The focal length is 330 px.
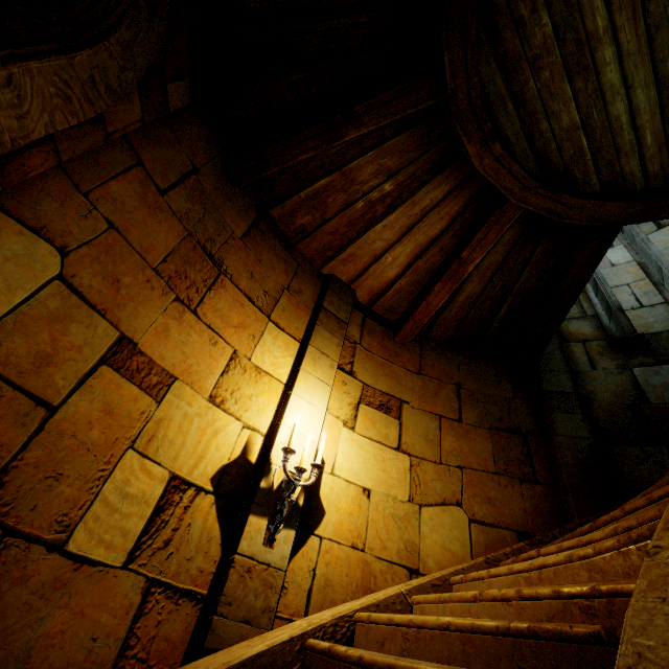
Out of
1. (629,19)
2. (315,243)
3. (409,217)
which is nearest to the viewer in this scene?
(629,19)

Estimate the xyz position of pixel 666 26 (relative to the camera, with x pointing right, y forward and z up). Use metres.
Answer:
(2.54, 2.56, 2.35)

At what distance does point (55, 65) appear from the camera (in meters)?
1.97

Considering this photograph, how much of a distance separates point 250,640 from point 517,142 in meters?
4.75

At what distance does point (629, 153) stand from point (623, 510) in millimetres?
3142

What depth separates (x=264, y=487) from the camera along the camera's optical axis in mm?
2945

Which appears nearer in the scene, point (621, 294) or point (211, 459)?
point (211, 459)

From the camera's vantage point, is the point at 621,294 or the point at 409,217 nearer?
the point at 409,217

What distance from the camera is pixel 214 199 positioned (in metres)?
3.72

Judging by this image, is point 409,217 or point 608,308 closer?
point 409,217

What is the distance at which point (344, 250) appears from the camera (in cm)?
481

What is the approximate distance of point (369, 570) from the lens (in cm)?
321

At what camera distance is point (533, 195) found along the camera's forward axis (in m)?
3.39

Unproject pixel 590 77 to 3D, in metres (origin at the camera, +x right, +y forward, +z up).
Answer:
(2.17, 2.84, 2.18)

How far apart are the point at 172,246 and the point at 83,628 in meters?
2.79

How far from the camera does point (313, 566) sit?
2.99 m

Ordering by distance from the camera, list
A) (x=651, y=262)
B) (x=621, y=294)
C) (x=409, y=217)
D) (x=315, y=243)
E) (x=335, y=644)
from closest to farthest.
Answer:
(x=335, y=644), (x=409, y=217), (x=315, y=243), (x=621, y=294), (x=651, y=262)

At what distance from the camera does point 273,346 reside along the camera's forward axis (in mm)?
3875

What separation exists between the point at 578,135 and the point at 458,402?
3.39 m

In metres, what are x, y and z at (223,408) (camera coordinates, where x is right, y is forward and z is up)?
(-1.04, 3.12, -0.69)

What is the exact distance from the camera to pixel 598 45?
270 centimetres

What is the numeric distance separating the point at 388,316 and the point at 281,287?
1981 mm

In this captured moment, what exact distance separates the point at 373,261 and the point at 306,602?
396 centimetres
